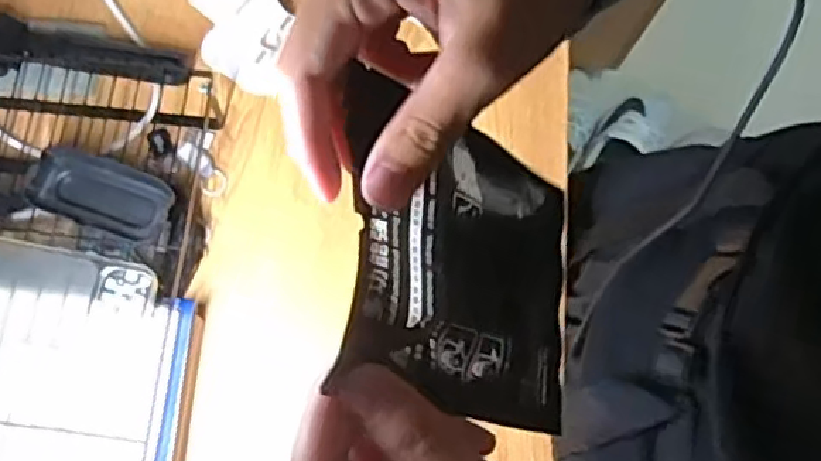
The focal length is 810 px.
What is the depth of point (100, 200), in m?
0.611
